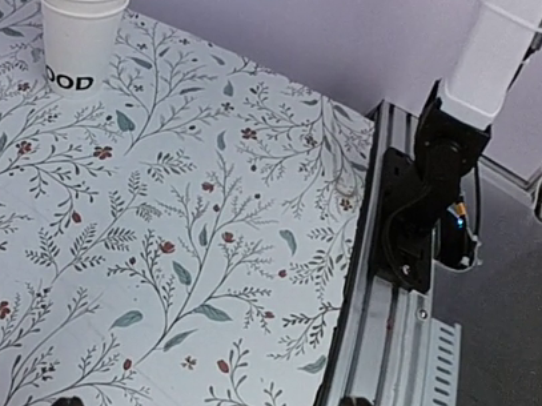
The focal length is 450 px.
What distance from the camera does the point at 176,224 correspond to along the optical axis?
0.38 metres

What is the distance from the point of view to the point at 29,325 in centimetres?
28.1

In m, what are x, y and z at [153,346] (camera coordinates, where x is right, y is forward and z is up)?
(-0.083, 0.309, -0.105)

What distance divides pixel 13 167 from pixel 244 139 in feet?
0.79

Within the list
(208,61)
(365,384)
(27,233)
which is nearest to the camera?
(27,233)

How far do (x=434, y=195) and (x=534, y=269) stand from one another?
0.25 m

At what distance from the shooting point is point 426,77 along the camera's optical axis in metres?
0.61

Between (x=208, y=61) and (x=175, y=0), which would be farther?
(x=175, y=0)

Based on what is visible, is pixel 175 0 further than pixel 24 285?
Yes

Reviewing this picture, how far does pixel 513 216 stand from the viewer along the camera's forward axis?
592 millimetres

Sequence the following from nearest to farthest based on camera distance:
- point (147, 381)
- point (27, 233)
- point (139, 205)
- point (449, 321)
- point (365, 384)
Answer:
point (147, 381), point (27, 233), point (365, 384), point (139, 205), point (449, 321)

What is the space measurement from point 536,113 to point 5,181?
68.6 centimetres

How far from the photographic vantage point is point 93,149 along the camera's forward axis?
1.314 feet

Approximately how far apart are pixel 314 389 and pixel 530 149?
53.1 cm

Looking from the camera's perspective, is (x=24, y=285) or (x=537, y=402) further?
(x=537, y=402)

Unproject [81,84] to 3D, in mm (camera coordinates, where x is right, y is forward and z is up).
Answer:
(-194, 431, 124)

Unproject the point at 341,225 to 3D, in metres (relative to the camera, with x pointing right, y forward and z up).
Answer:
(0.071, 0.455, -0.023)

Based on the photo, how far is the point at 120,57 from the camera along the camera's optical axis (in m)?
0.50

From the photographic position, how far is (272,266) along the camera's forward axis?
0.39m

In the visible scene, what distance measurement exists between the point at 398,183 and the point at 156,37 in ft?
1.16

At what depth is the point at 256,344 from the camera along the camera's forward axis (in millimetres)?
341

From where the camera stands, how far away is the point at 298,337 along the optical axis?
14.11 inches

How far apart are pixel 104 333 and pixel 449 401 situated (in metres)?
0.30
